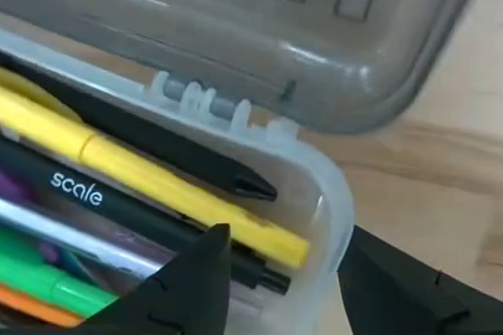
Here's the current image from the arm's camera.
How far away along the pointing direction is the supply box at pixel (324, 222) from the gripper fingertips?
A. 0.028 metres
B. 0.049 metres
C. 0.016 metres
C.
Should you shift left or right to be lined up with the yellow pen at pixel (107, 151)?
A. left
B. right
A.
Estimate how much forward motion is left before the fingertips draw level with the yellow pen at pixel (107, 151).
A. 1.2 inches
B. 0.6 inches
B.
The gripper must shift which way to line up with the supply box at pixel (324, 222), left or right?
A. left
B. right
B.
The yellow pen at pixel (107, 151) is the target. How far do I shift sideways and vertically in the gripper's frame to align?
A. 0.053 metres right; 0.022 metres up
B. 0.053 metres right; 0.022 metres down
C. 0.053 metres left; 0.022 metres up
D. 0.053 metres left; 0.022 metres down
C.
